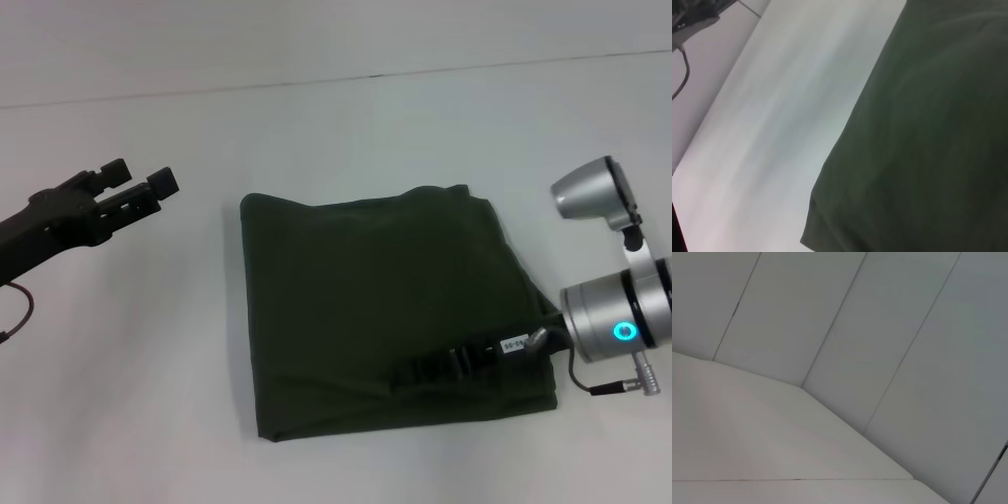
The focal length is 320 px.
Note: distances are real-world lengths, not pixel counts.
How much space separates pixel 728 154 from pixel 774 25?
0.299 m

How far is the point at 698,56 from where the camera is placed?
758 millimetres

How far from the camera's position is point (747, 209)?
0.410m

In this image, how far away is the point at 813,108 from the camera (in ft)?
1.304

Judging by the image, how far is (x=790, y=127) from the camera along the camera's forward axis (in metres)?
0.422

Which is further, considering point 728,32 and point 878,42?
point 728,32

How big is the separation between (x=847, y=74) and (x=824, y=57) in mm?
75

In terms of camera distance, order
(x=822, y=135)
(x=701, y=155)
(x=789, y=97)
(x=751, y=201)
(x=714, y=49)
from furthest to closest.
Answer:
(x=714, y=49) → (x=701, y=155) → (x=789, y=97) → (x=751, y=201) → (x=822, y=135)

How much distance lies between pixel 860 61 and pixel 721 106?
448 millimetres

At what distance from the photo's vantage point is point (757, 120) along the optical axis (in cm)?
51.8

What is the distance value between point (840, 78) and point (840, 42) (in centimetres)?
7.0

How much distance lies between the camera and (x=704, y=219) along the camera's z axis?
0.496 meters

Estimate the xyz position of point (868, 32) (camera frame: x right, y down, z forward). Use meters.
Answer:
(0.031, -0.113, 0.382)

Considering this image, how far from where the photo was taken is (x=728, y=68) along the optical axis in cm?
79.8

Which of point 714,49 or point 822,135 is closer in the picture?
point 822,135

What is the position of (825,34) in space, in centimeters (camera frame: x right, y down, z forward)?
(-2.6, -13.8, 47.2)

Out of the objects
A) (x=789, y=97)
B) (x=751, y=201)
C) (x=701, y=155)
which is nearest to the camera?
(x=751, y=201)

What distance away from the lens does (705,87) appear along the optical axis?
784 mm

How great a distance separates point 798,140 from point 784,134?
40 mm

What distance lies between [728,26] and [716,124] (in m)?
0.259

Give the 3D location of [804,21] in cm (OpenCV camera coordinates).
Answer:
(-6.8, -18.7, 56.2)

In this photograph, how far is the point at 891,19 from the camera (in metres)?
0.358

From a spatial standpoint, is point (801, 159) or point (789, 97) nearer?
point (801, 159)
